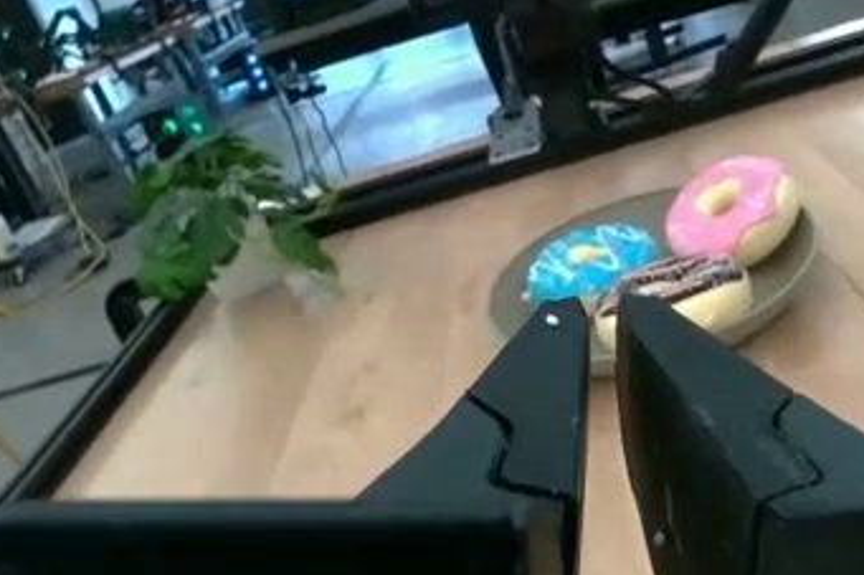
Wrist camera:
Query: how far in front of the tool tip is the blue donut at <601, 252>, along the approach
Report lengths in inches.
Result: 14.0 inches
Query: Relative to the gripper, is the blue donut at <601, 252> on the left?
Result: No
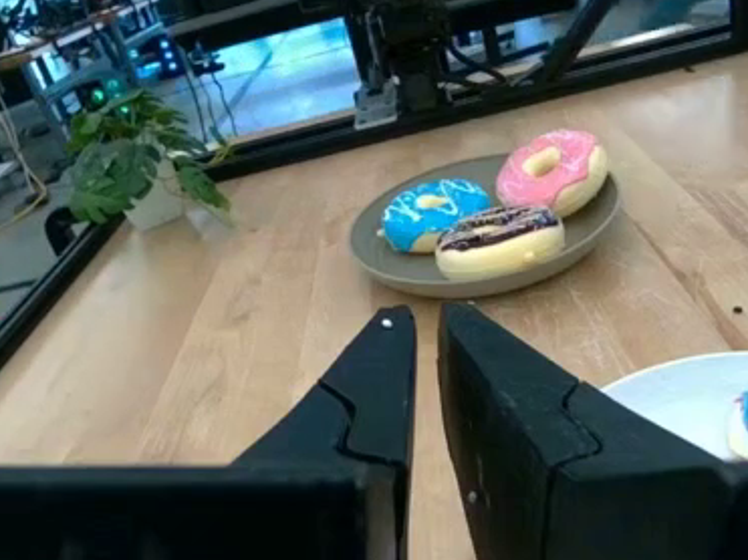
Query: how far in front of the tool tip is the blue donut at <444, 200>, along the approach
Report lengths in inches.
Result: 13.9 inches
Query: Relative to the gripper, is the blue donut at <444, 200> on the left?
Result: No
